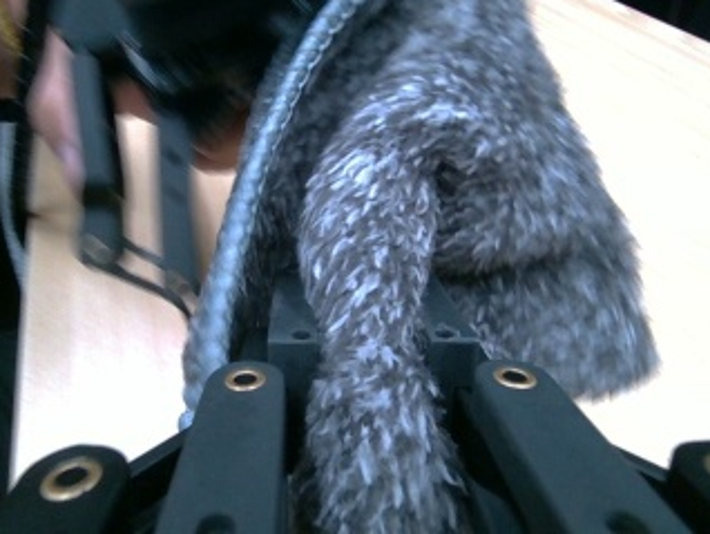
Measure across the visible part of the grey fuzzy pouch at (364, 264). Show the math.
Physical size ≈ 8.8 cm
Edges: (213, 264), (637, 264)
Apparent size = 637 - 213 = 424 px
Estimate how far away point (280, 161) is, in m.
0.093
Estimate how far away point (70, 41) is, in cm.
12.1
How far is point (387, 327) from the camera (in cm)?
7.6
